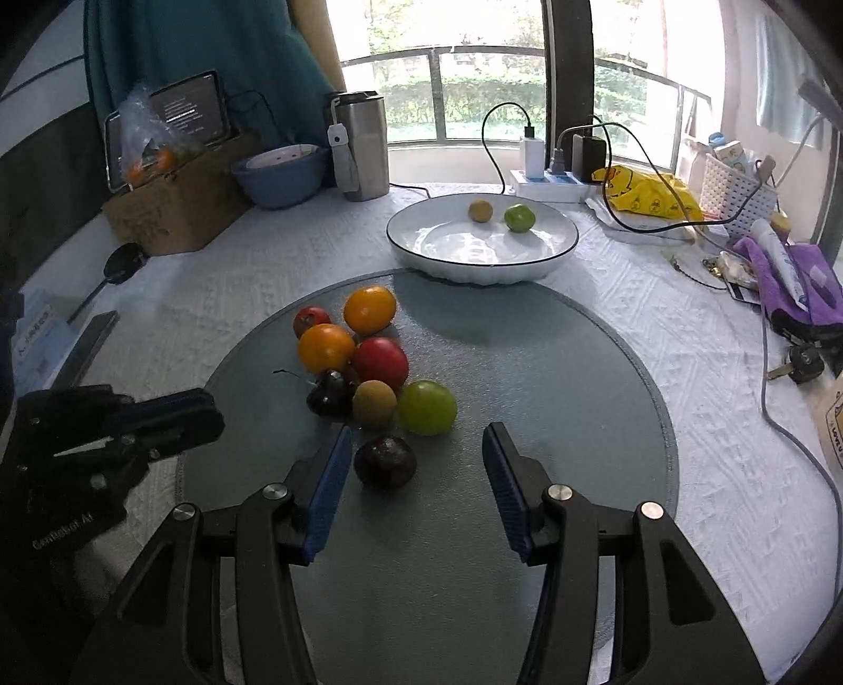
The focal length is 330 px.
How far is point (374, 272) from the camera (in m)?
0.294
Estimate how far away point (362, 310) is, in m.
0.211
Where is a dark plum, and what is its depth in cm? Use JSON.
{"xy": [384, 460], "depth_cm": 13.7}
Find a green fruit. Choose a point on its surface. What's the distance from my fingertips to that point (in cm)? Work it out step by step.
Where the fingertips would meet: at (418, 433), depth ~ 12.9 cm
Green fruit: at (427, 406), depth ~ 15.6 cm
Forward = object depth - fingertip depth = 15.6 - 12.9 = 2.7 cm
Right of the fingertips ~ 0.5 cm
Down from the fingertips ~ -0.6 cm
Straight-line distance = sqrt(forward**2 + right**2 + down**2) = sqrt(2.7**2 + 0.5**2 + (-0.6)**2) = 2.8 cm
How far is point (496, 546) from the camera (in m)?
0.122
